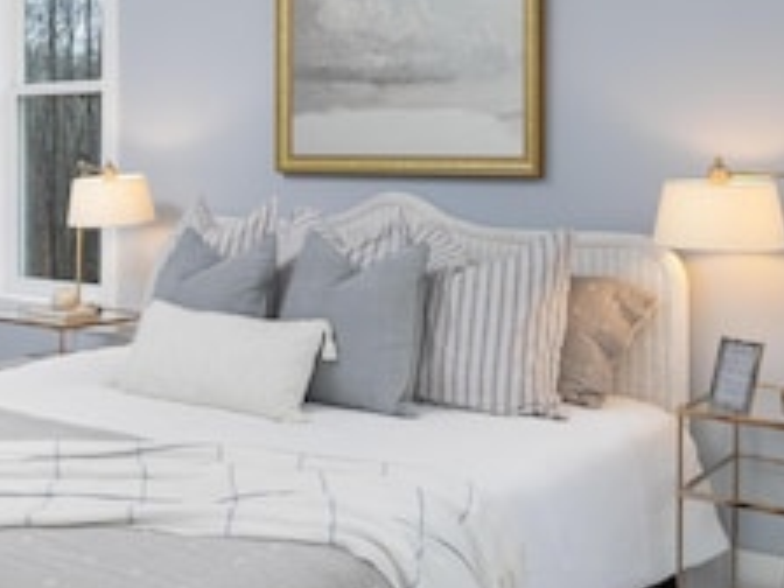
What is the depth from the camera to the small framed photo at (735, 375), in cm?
281.4
